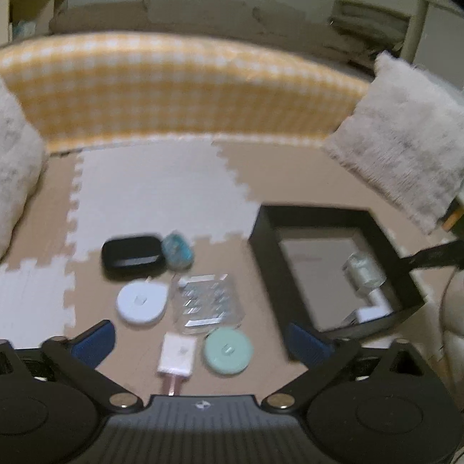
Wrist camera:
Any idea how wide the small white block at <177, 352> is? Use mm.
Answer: 31
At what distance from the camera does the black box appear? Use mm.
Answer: 245
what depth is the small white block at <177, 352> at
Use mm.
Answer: 238
